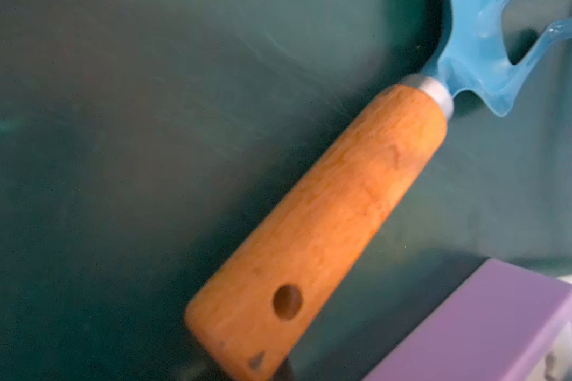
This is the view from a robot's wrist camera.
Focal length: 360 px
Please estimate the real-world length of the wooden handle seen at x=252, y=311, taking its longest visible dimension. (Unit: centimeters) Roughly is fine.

It measures roughly 8 centimeters.

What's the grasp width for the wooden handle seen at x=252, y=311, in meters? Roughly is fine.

Somewhere near 0.02 meters.

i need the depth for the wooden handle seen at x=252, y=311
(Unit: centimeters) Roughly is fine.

About 7 centimeters from the camera.

